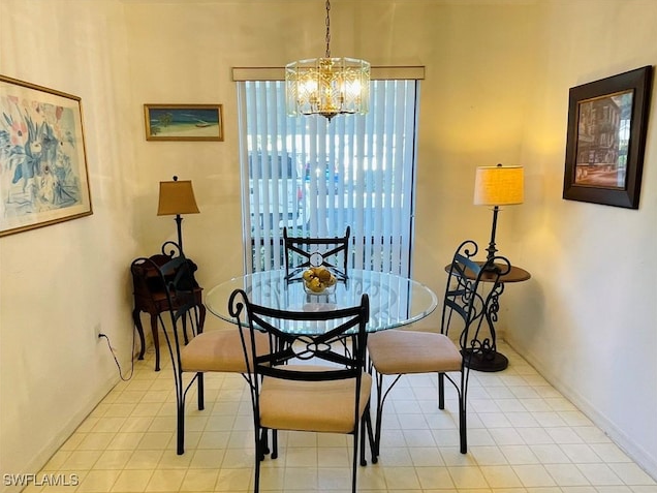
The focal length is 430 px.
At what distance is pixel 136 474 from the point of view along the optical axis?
2.05 metres

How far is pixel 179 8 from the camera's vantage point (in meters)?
3.11

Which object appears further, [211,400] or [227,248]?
[227,248]

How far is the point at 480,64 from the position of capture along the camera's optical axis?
3.23 m

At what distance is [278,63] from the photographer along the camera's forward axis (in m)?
3.18

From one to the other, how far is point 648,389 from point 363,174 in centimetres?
222

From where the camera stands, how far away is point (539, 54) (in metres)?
3.10

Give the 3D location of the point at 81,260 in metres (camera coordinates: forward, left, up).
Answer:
(2.51, 1.45, -0.08)

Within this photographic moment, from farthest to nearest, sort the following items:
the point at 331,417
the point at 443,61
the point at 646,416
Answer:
1. the point at 443,61
2. the point at 646,416
3. the point at 331,417

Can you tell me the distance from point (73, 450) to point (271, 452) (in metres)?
1.03

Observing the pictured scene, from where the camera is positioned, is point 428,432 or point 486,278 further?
point 486,278

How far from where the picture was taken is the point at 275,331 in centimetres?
170

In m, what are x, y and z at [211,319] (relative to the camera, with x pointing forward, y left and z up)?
(3.60, 0.99, -0.62)

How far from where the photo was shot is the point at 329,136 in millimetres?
3325

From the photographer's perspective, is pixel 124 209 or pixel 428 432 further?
pixel 124 209

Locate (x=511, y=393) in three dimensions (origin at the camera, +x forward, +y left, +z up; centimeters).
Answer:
(278, -119, -95)

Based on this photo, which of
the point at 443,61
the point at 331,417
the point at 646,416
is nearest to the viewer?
the point at 331,417

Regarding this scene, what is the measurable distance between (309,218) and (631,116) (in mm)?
2161

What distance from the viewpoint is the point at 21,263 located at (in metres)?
1.97

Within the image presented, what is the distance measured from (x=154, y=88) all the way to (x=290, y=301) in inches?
80.6

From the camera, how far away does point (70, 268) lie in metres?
2.40

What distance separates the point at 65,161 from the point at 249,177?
1.32 meters

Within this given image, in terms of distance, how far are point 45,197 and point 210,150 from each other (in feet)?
4.42
